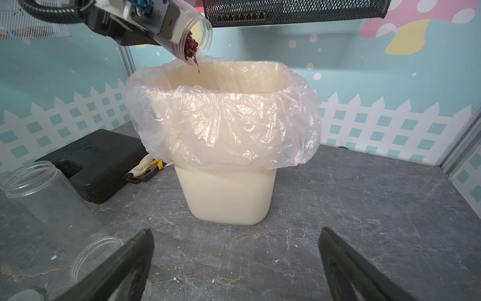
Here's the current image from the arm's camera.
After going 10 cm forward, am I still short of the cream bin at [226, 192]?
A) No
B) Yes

B)

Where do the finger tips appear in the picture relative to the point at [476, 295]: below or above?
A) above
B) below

A)

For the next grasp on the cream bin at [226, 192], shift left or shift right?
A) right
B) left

B)

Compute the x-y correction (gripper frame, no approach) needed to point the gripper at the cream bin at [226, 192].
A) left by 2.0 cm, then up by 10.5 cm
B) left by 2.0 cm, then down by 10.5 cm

B)

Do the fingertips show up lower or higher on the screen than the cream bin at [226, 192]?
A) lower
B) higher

A)

